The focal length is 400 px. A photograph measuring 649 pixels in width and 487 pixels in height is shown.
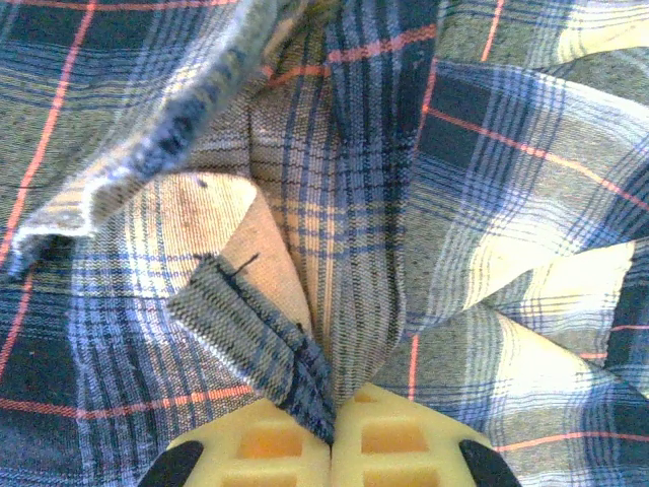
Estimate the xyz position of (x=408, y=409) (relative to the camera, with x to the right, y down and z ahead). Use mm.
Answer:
(15, 30, 74)

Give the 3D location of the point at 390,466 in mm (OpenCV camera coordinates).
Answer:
(10, 32, 58)

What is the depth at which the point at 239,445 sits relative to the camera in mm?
64

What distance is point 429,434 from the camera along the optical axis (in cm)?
6.6

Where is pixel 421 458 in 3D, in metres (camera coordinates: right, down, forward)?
(0.015, 0.032, 0.060)

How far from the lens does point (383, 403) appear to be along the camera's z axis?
0.249 feet

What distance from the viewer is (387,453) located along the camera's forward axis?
0.207 feet

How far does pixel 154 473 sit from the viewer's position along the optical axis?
0.056 metres

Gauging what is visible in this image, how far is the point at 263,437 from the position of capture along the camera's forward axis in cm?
6.7

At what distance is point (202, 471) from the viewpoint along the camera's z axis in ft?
0.185

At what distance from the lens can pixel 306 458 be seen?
59mm

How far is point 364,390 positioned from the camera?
8.2 centimetres
